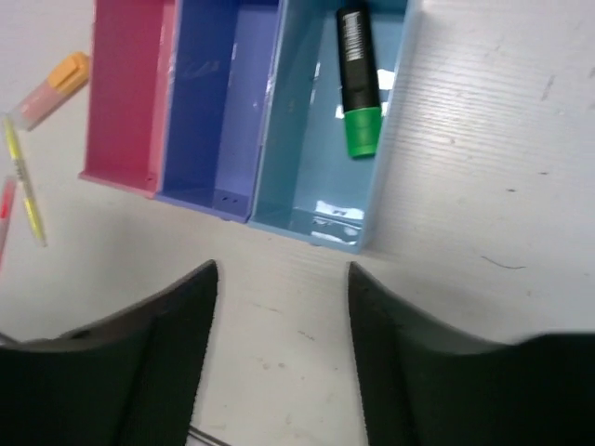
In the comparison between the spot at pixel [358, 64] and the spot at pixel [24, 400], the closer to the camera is the spot at pixel [24, 400].
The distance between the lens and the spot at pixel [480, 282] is 263 mm.
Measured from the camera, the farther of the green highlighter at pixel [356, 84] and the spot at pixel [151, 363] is the green highlighter at pixel [356, 84].
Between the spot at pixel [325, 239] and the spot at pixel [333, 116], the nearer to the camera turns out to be the spot at pixel [325, 239].
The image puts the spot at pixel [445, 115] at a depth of 255 mm.
